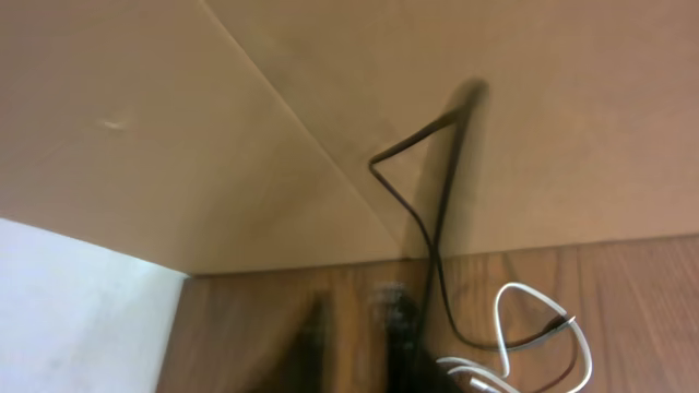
Measure how much further back the point at (x=485, y=222) is relative to the point at (x=107, y=131). Use inches. Tell me briefly.
Answer:
5.0 inches behind.
Which one is farther, camera-wise: the tan cardboard wall at pixel (x=329, y=109) or the point at (x=90, y=373)? Tell me briefly.
Answer:
The point at (x=90, y=373), I'd say.
What's the camera depth reading for the point at (x=459, y=353) in inches? Tell me briefly.
Answer:
16.8 inches or so.
How far are the tan cardboard wall at pixel (x=329, y=109) and the point at (x=485, y=222) from each other in inches? Answer in a sentence.
Answer:
They're about 9.4 inches apart.
